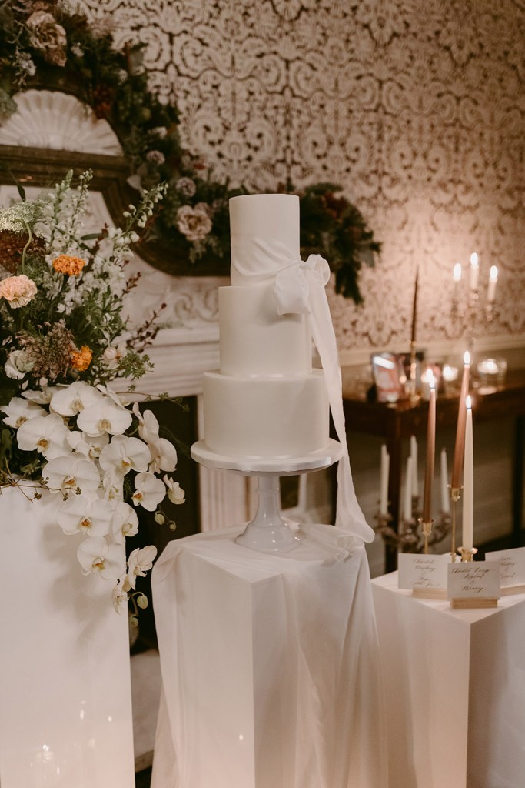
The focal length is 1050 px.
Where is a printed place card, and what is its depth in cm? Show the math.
Pixel: (473, 580)
Endpoints: (449, 581), (499, 579)
Span in the image = sqrt((499 - 449)**2 + (581 - 579)**2) = 50 px
Physical span ~ 9.5 cm
Distance = focal length * physical span / span in the image = 1050 * 9.5 / 50 = 199.5 cm
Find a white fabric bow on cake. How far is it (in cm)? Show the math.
Pixel: (315, 302)
Endpoints: (280, 243), (369, 542)
Span in the image = sqrt((369 - 280)**2 + (542 - 243)**2) = 312 px
Physical span ~ 57.3 cm
Distance = focal length * physical span / span in the image = 1050 * 57.3 / 312 = 192.8 cm
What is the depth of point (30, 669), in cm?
168.7
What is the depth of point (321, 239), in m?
2.911
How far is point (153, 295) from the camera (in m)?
2.782
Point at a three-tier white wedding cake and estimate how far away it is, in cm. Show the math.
Pixel: (263, 346)
Endpoints: (260, 195), (265, 457)
Span in the image = sqrt((265 - 260)**2 + (457 - 195)**2) = 262 px
Physical span ~ 48.1 cm
Distance = focal length * physical span / span in the image = 1050 * 48.1 / 262 = 192.8 cm
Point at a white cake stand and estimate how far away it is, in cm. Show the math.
Pixel: (268, 491)
Endpoints: (265, 458), (274, 552)
Span in the image = sqrt((274 - 265)**2 + (552 - 458)**2) = 94 px
Physical span ~ 17.9 cm
Distance = focal length * physical span / span in the image = 1050 * 17.9 / 94 = 199.9 cm
